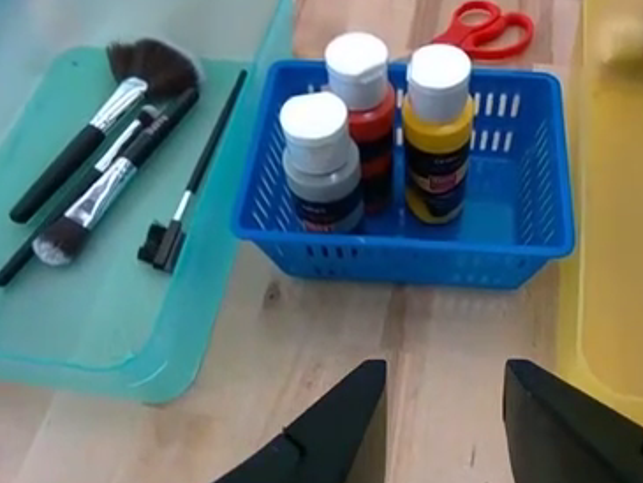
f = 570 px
What's the horizontal direction, as seen in this image, that the blue basket at (x=506, y=193) should be moved to line up with the gripper?
Answer:
left
What should the robot do to move the blue basket at (x=506, y=193) to where the green tray at (x=41, y=295) is? Give the distances along the camera's left/right, up/down and forward/back. Measure in inches. Positive means left and down and forward.
Answer:
(+10.0, +2.3, -1.2)
